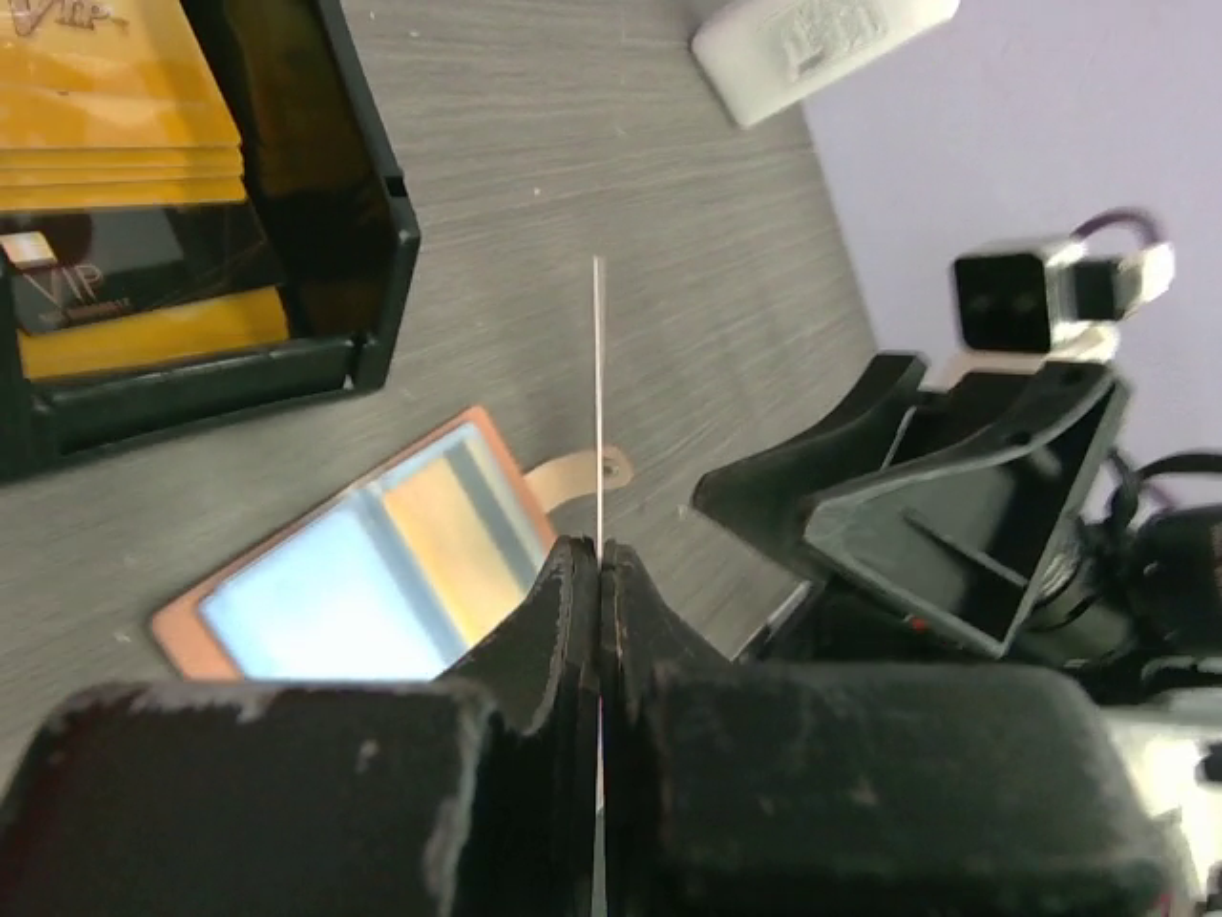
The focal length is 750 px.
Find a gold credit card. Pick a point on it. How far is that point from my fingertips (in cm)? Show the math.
Where the fingertips would meet: pixel (596, 554), depth ≈ 14.9 cm
Gold credit card: pixel (44, 119), depth ≈ 21.9 cm
Forward = object depth - fingertip depth = 21.9 - 14.9 = 7.0 cm
Right of the fingertips ≈ -16.4 cm
Down from the fingertips ≈ -11.9 cm
Total distance = sqrt(forward^2 + right^2 + down^2) = sqrt(7.0^2 + (-16.4)^2 + (-11.9)^2) = 21.4 cm
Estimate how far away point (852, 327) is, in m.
0.67
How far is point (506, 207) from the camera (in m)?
0.38
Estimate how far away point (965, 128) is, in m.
0.61
